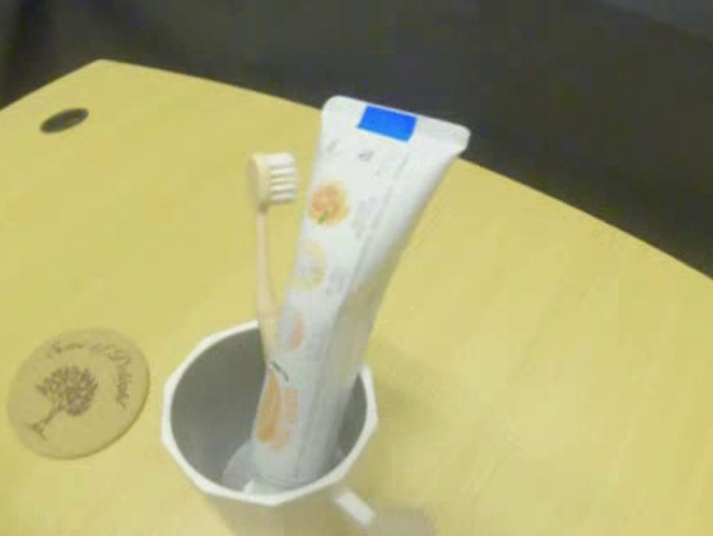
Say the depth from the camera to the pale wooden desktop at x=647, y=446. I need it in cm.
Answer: 30.0 cm
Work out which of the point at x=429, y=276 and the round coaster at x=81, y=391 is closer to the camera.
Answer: the round coaster at x=81, y=391
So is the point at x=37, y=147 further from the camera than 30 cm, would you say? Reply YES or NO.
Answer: YES
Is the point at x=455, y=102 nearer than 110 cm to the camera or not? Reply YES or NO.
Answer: YES
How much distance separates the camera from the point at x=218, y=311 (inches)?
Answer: 14.2 in
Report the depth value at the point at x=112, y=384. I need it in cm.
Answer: 31.2 cm
